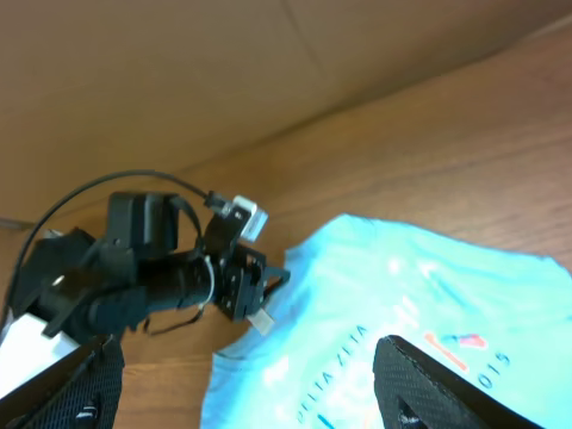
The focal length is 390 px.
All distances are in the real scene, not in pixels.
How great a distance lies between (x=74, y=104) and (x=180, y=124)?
0.17 meters

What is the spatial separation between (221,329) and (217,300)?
0.19m

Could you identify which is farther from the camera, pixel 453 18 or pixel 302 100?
pixel 302 100

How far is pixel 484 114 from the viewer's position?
0.57 metres

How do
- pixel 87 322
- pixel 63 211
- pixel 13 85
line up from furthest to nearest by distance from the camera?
pixel 63 211
pixel 13 85
pixel 87 322

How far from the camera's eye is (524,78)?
0.57m

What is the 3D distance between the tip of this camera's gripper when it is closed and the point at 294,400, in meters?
0.48

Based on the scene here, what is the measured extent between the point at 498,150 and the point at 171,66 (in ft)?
1.49

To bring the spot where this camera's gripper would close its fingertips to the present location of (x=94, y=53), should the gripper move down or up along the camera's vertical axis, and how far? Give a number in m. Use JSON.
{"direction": "up", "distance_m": 0.237}

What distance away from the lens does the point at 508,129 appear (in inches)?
21.66

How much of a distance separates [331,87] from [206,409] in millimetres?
532

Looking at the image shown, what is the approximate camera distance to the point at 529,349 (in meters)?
0.44

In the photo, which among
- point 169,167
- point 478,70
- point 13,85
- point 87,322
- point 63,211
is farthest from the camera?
point 63,211

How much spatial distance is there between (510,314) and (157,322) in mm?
528

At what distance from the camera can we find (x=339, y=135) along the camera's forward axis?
0.66 meters

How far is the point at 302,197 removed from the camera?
646 millimetres

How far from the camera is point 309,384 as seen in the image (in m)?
0.52

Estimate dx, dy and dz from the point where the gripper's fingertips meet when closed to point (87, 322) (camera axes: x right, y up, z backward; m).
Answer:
(-0.151, -0.054, -0.205)

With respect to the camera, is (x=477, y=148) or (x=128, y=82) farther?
(x=477, y=148)

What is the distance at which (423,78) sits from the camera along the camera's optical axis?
2.090ft

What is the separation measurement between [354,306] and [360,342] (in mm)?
47

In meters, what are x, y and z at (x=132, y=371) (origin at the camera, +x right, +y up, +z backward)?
(-0.266, -0.273, -0.647)

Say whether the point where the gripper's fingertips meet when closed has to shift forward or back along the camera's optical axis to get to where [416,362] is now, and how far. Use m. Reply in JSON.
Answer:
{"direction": "back", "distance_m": 0.017}

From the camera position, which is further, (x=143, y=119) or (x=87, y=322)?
(x=143, y=119)

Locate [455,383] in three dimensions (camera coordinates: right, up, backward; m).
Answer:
(0.029, -0.029, -0.070)

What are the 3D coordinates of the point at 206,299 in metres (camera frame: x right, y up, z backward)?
(-0.088, -0.095, -0.423)

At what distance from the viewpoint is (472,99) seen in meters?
0.59
